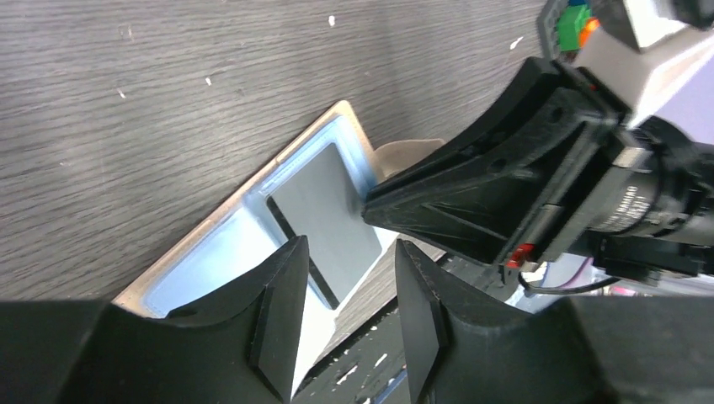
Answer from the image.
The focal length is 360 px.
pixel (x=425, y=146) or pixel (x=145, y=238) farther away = pixel (x=425, y=146)
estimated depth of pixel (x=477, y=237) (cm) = 20.8
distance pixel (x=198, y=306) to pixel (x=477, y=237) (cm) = 16.5
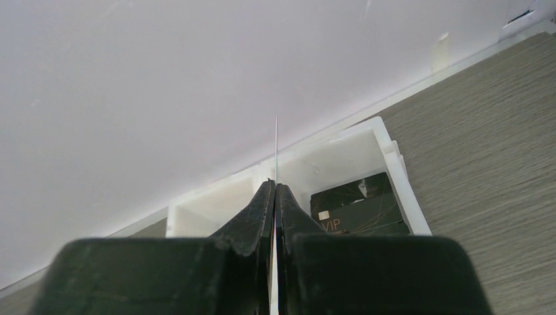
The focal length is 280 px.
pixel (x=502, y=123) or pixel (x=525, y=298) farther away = pixel (x=502, y=123)
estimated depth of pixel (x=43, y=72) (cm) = 24.1
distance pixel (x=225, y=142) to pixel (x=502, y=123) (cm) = 29.6
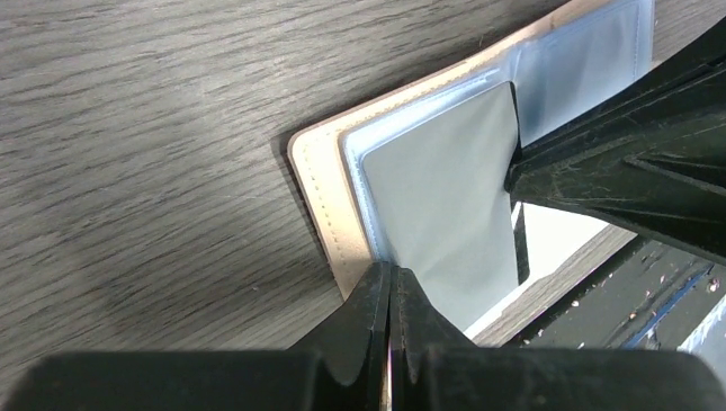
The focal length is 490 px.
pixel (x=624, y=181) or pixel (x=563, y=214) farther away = pixel (x=563, y=214)
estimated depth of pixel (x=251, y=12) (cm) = 11.5
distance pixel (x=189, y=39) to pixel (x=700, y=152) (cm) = 13.6
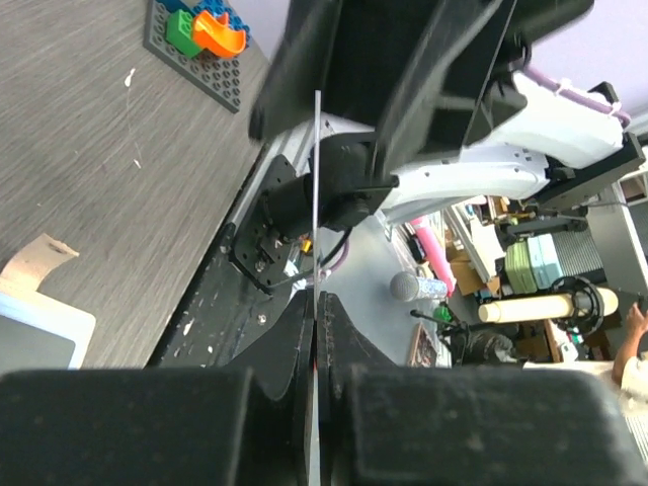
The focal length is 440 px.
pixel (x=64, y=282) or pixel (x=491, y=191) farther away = pixel (x=491, y=191)
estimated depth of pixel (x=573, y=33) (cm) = 58.5
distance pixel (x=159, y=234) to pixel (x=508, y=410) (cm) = 36.7
